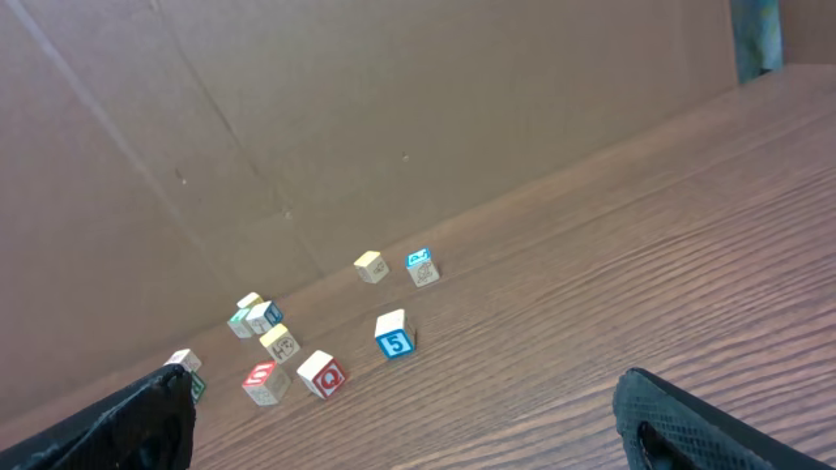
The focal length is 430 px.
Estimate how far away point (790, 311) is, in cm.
26.9
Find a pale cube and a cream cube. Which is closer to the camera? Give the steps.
Pale cube: at (265, 385), depth ~ 42.2 cm
Cream cube: at (280, 344), depth ~ 48.9 cm
Depths: 42.2 < 48.9
Answer: pale cube
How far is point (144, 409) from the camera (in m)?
0.078
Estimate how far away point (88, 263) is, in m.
0.636
